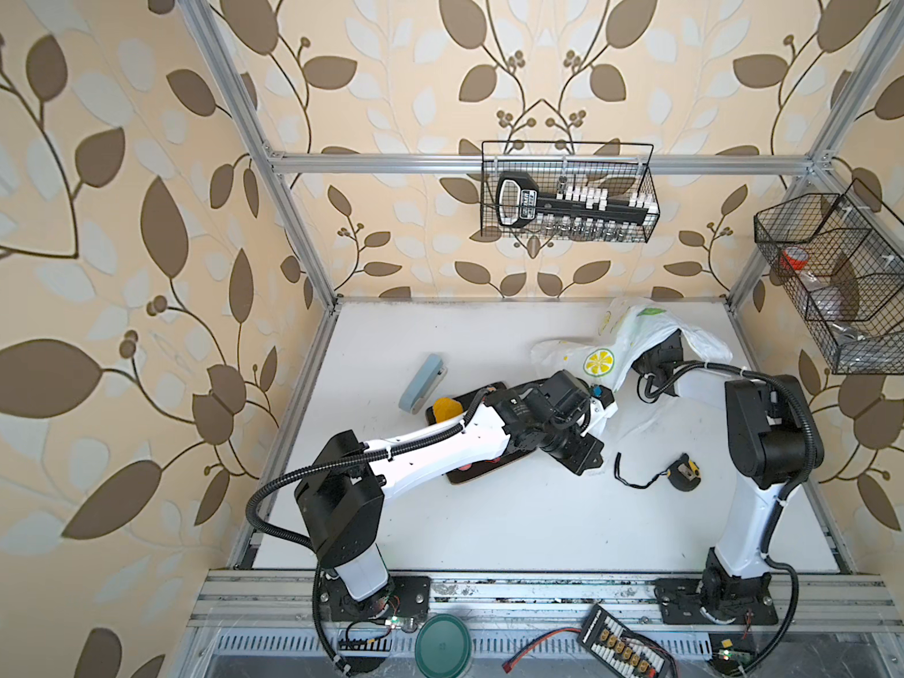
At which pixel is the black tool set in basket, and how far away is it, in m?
(583, 209), 0.832 m
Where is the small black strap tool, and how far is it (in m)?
(683, 475), 0.877 m
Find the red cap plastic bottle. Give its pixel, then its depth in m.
(833, 296), 0.801 m
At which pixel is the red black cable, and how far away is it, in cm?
(539, 642), 71.8 cm
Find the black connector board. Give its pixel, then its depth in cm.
(618, 648), 69.5 cm
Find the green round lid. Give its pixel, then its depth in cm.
(444, 648), 62.5 cm
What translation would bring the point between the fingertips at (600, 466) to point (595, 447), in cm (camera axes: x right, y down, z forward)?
-2.9, -5.6, -9.2
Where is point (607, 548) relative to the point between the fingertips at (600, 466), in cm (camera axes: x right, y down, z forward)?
2.9, 17.9, 6.8
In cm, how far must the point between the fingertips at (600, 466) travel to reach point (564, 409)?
19.5
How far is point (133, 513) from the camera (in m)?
0.63
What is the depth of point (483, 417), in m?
0.56
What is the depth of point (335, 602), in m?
0.75
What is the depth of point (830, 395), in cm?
91.2
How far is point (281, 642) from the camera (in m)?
0.72
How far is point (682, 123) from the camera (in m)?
0.88
